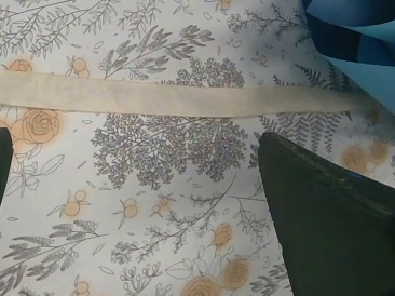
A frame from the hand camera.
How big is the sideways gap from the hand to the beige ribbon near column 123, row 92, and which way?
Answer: Left by 1.0 centimetres.
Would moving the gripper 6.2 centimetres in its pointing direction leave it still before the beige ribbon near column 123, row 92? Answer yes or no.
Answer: Yes.
